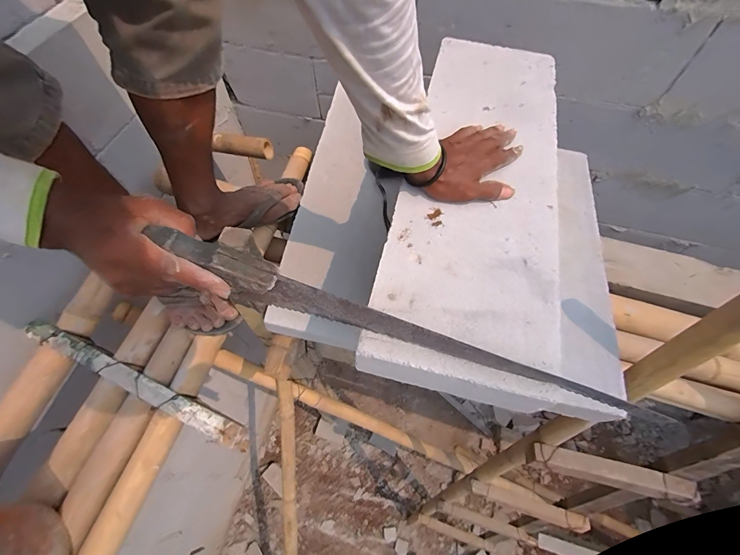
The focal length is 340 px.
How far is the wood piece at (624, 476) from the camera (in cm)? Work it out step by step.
Opposite edges: (533, 452), (699, 496)
Physical size ≈ 39.7 cm
Size in pixels = √((699 - 533)² + (496 - 452)²) = 172 px
Distance from the camera = focal length · physical size / size in pixels = 340 · 39.7 / 172 = 78.5 cm
